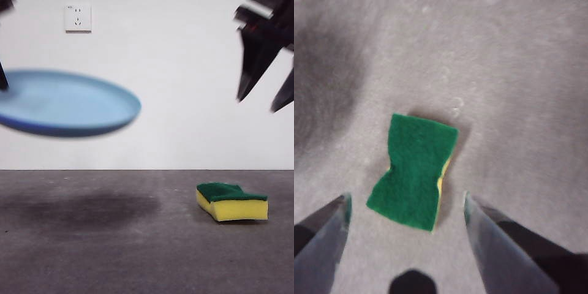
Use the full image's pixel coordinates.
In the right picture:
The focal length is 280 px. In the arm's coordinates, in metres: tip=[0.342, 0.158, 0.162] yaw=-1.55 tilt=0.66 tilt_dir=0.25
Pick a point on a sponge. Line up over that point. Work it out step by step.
Sponge: at (415, 172)
Going straight down, the gripper lands at: (433, 211)
Gap right in the picture ≈ -0.014 m
Gap up in the picture ≈ 0.035 m
Picture right, in the arm's axes = (cos(yaw), sin(yaw)) = (cos(-1.55), sin(-1.55)) = (0.021, -1.000)
Picture up, in the arm's axes = (-sin(yaw), cos(yaw)) = (1.000, 0.021)
Move = gap right × picture right + gap up × picture up = -0.014 × (0.021, -1.000) + 0.035 × (1.000, 0.021) = (0.035, 0.015) m
New position = tip + move = (0.342, 0.158) + (0.035, 0.015) = (0.377, 0.173) m
Distance to move = √(0.035² + 0.015²) = 0.038 m
Lined up before moving (within 0.02 m)? 0.038 ≥ 0.02, so no
